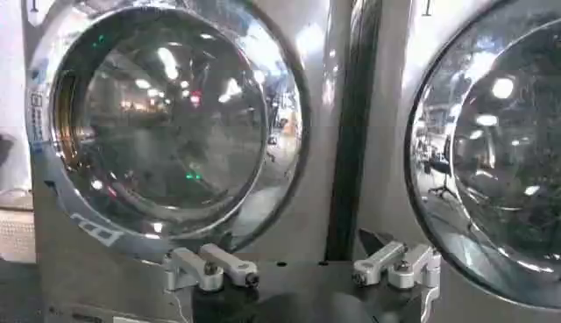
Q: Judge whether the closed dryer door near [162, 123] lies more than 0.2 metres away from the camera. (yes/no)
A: yes
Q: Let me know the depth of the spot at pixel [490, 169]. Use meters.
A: about 0.561 metres
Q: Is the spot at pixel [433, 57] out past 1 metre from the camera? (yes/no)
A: no
